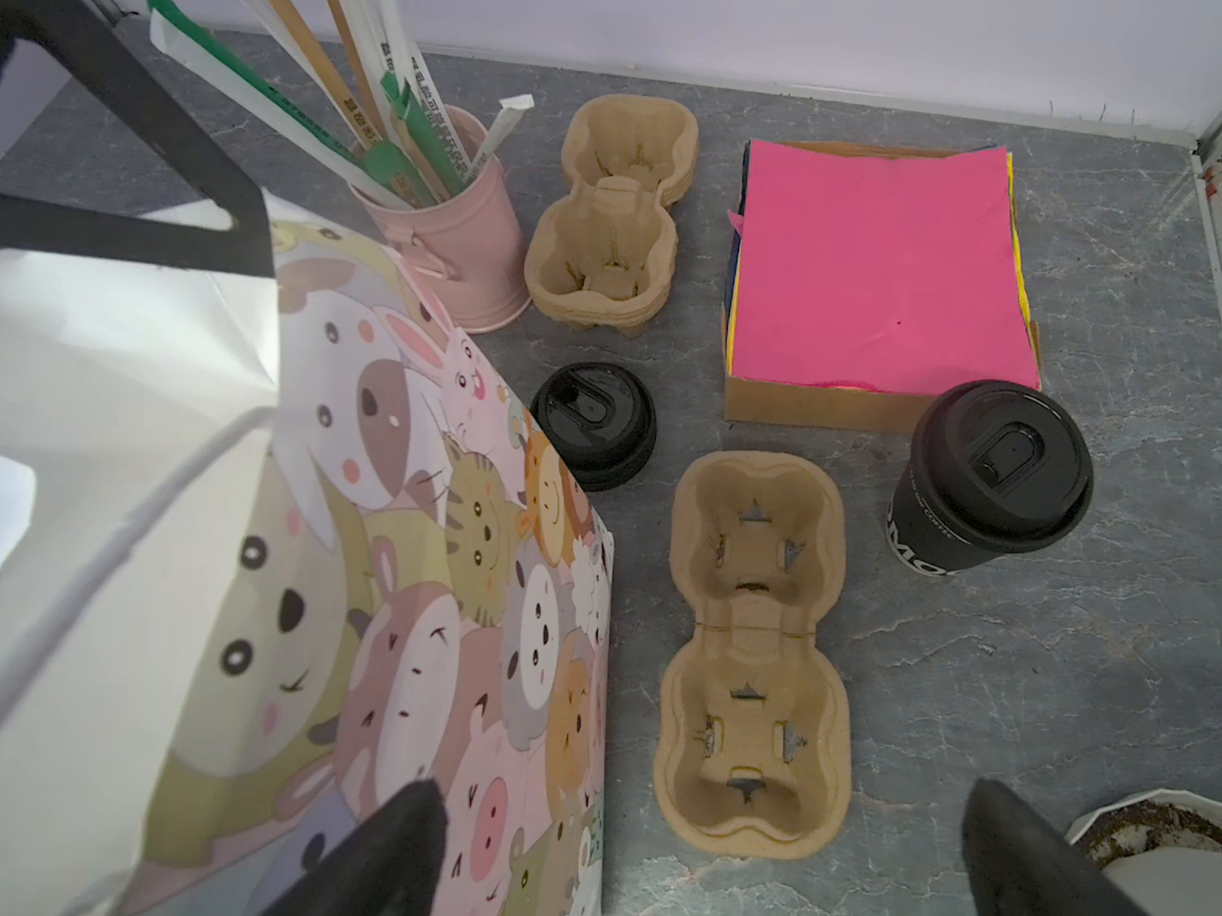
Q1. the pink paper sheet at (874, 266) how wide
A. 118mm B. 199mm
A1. B

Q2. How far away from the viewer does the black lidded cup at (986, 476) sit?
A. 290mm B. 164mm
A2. A

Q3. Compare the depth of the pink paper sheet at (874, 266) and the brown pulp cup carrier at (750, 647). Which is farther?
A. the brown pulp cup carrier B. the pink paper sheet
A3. B

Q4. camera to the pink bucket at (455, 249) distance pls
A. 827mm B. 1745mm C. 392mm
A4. C

